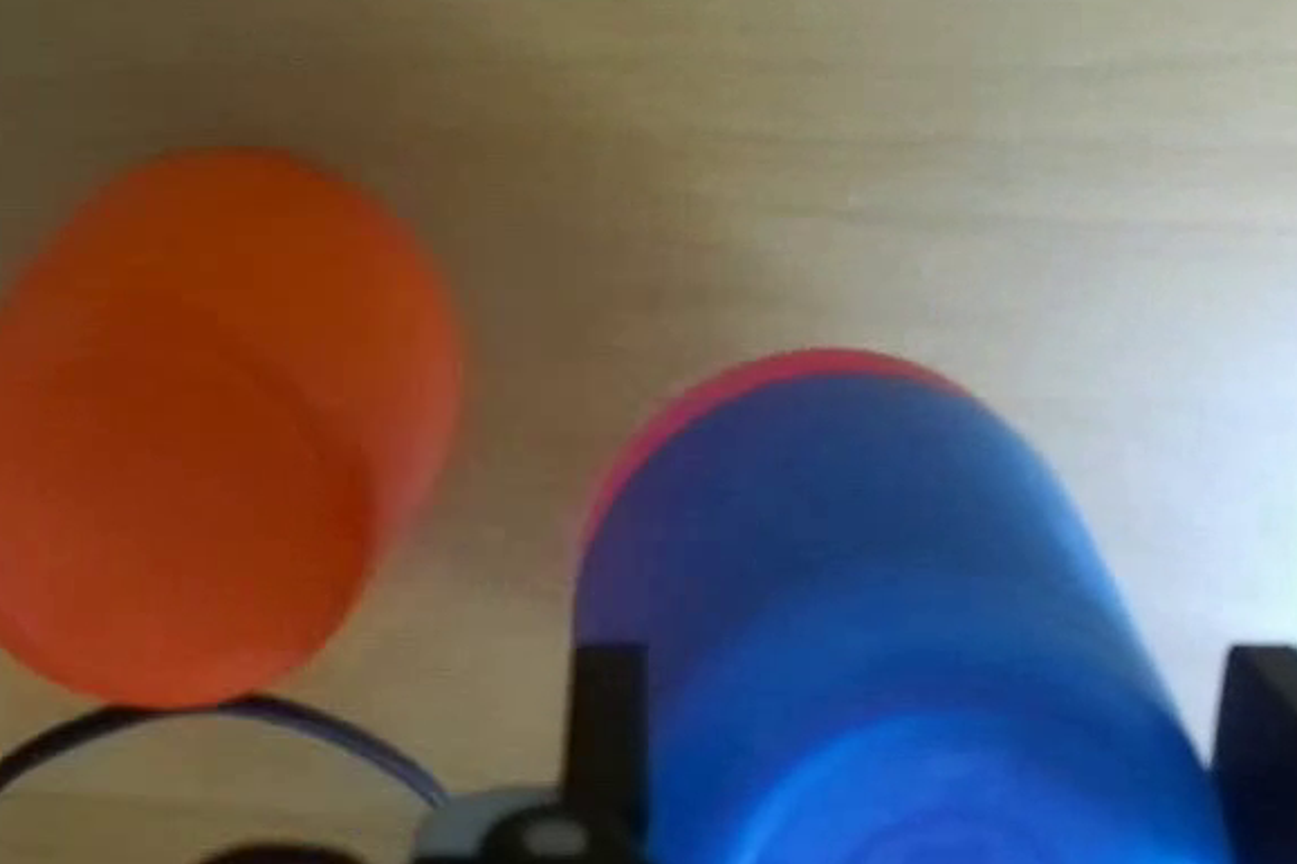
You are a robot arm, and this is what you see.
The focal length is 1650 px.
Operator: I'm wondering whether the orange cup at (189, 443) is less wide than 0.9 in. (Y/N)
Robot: N
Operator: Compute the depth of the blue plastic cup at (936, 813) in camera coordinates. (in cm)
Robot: The depth is 15.1 cm.
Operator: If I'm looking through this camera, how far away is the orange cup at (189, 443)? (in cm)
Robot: I'd estimate 20.0 cm.
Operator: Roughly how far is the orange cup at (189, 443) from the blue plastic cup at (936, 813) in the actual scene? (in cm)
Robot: It comes to 10.2 cm.
